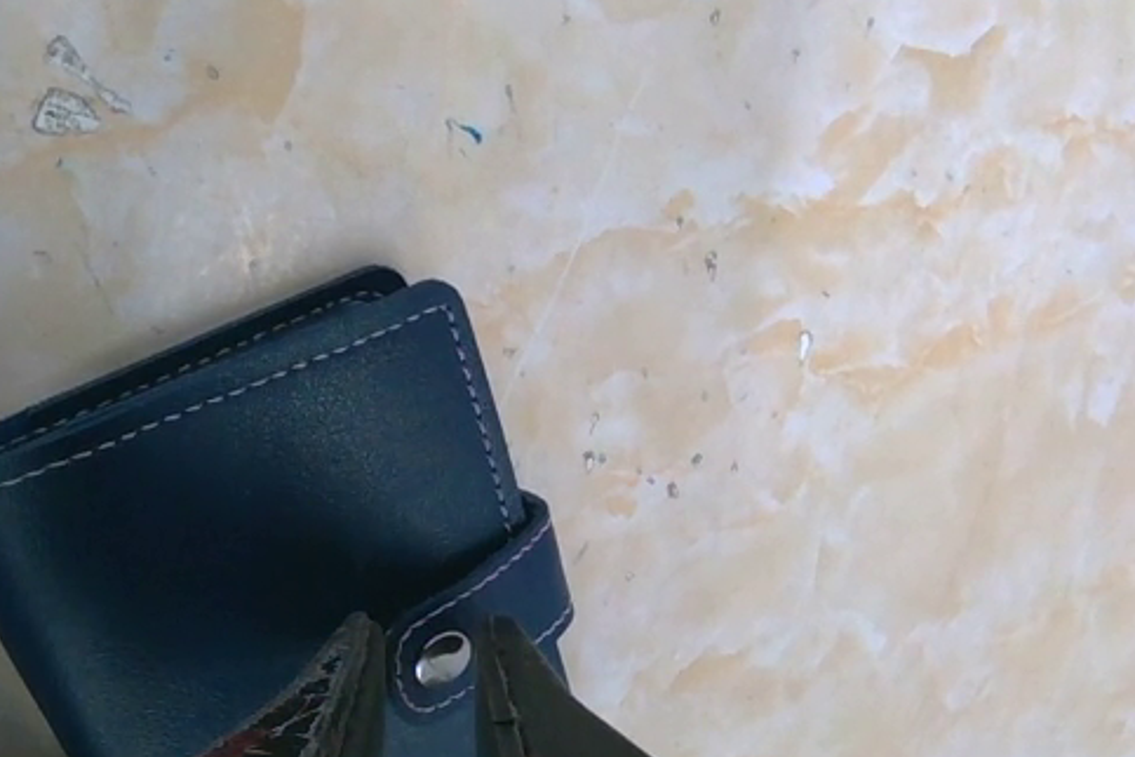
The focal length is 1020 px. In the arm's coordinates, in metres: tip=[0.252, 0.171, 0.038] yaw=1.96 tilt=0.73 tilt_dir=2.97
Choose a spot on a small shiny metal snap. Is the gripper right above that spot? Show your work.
Small shiny metal snap: at (447, 652)
Where the gripper would land: (417, 620)
Gap right in the image ≈ 0.005 m
Gap up in the image ≈ -0.006 m
Image right, in the arm's axes = (cos(yaw), sin(yaw)) = (cos(1.96), sin(1.96)) = (-0.379, 0.925)
Image up, in the arm's axes = (-sin(yaw), cos(yaw)) = (-0.925, -0.379)
Move = gap right · image right + gap up · image up = 0.005 · (-0.379, 0.925) + (-0.006) · (-0.925, -0.379) = (0.004, 0.007) m
Goal = tip + move = (0.252, 0.171) + (0.004, 0.007) = (0.256, 0.178) m
Length of the move = √(0.004² + 0.007²) = 0.008 m
Lined up (within 0.02 m)? 0.008 < 0.02, so yes
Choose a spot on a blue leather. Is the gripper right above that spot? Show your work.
Blue leather: at (262, 487)
Where the gripper would land: (417, 620)
Gap right in the image ≈ -0.022 m
Gap up in the image ≈ 0.022 m
Image right, in the arm's axes = (cos(yaw), sin(yaw)) = (cos(1.96), sin(1.96)) = (-0.379, 0.925)
Image up, in the arm's axes = (-sin(yaw), cos(yaw)) = (-0.925, -0.379)
Move = gap right · image right + gap up · image up = -0.022 · (-0.379, 0.925) + 0.022 · (-0.925, -0.379) = (-0.012, -0.029) m
Goal = tip + move = (0.252, 0.171) + (-0.012, -0.029) = (0.240, 0.142) m
Length of the move = √((-0.012)² + (-0.029)²) = 0.031 m
Lined up (within 0.02 m)? 0.031 ≥ 0.02, so no
